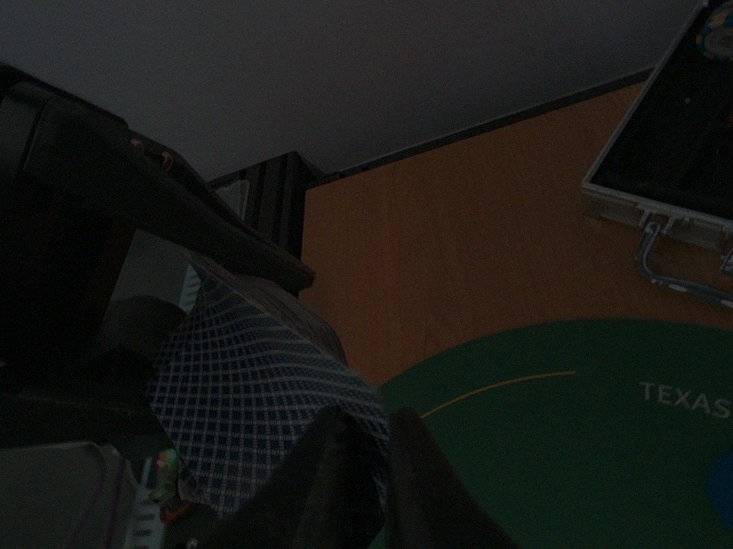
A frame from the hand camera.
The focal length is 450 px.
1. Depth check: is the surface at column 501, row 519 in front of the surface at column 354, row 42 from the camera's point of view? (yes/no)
Yes
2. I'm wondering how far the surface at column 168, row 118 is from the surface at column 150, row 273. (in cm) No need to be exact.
Going straight from the surface at column 150, row 273 to the surface at column 168, row 118 covers 18 cm.
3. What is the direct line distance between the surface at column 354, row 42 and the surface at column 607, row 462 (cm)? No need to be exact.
The surface at column 354, row 42 and the surface at column 607, row 462 are 39 cm apart.
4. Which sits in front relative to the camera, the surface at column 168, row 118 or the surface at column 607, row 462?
Out of the surface at column 168, row 118 and the surface at column 607, row 462, closest to the camera is the surface at column 607, row 462.
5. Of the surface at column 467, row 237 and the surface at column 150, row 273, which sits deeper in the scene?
Of the two, the surface at column 467, row 237 and the surface at column 150, row 273, the farther is the surface at column 150, row 273.
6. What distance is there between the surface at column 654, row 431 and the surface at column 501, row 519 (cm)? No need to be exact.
Measured in 3D, the distance from the surface at column 654, row 431 to the surface at column 501, row 519 is 10 cm.
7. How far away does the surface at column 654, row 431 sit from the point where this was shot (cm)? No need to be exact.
In this image, the depth of the surface at column 654, row 431 is roughly 25 cm.
